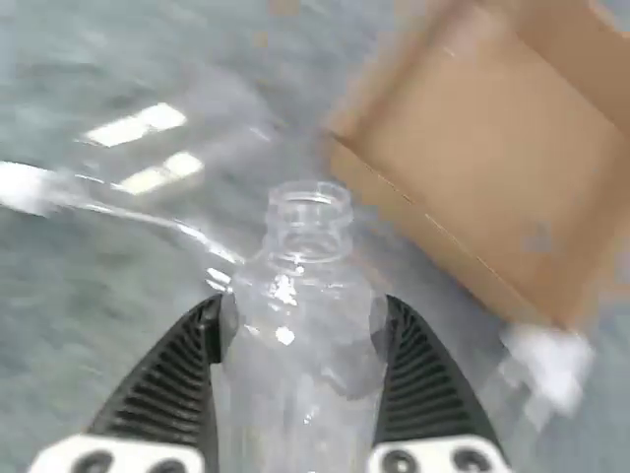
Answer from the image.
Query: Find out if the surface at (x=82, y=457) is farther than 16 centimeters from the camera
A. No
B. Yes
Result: A. No
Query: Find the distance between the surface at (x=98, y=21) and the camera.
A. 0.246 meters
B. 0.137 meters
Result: A. 0.246 meters
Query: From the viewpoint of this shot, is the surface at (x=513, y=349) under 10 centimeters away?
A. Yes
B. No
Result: B. No
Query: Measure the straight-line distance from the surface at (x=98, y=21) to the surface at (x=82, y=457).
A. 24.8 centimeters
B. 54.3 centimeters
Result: A. 24.8 centimeters
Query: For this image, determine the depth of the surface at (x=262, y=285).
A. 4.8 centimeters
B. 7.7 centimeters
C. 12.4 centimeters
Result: C. 12.4 centimeters
